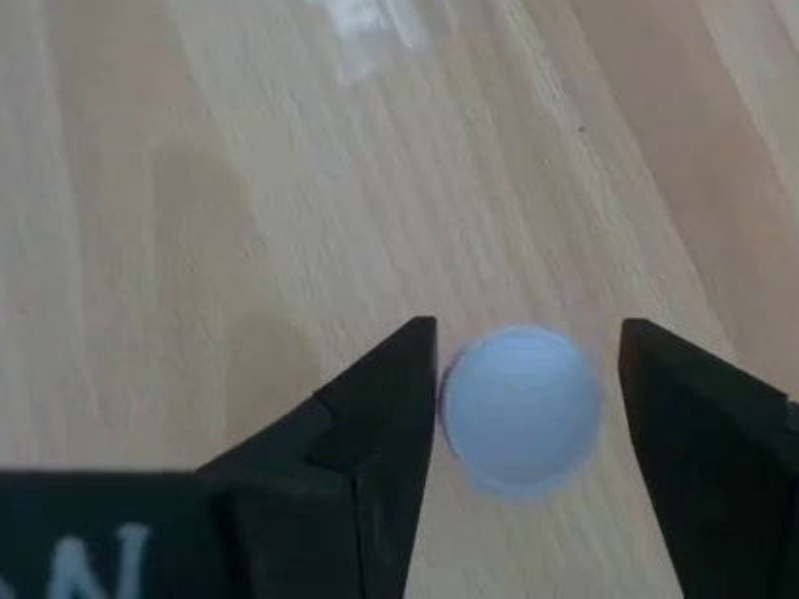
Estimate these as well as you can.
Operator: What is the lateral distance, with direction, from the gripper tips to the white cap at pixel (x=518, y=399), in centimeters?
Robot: My estimate is 0.3 centimeters left.
